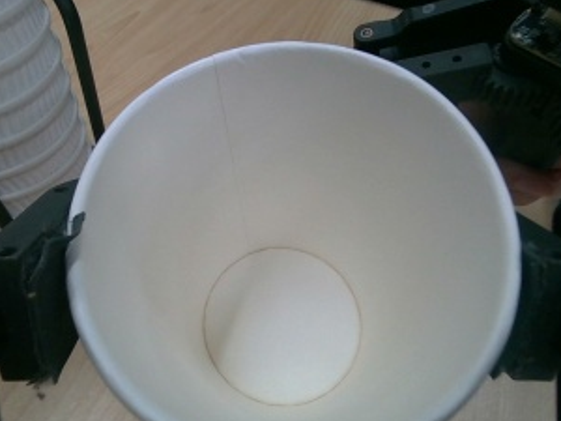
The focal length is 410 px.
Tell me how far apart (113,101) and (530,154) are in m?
0.268

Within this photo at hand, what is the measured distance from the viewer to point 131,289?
8.5cm

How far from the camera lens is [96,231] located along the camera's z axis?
78mm

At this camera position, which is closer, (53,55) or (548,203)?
(53,55)

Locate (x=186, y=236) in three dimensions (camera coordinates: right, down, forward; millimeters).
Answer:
(-25, 7, 106)

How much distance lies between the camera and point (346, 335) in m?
0.118

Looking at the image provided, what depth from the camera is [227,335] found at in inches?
4.80

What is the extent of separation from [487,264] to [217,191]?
6.3cm

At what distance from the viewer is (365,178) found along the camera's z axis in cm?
10.2

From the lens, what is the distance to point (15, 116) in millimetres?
145

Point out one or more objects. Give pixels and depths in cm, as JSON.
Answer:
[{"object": "cup", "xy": [290, 216], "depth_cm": 12.3}]

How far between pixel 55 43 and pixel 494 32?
0.558 feet

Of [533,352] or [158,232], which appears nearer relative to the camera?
[533,352]

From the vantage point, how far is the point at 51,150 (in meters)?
0.166

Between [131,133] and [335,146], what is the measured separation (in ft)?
0.157

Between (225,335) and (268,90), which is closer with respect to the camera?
(268,90)

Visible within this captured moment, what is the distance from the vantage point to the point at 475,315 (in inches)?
2.91

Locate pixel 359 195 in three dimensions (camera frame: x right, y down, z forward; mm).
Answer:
(20, -4, 105)
